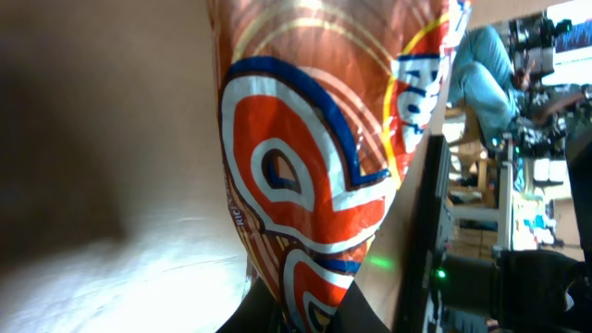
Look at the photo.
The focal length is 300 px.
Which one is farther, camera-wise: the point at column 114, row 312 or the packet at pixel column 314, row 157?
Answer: point at column 114, row 312
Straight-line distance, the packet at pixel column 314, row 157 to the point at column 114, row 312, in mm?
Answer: 102
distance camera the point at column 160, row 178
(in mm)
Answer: 123
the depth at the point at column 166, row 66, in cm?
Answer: 12.5
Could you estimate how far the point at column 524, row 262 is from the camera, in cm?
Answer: 28.7
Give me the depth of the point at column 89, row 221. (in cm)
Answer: 10.2
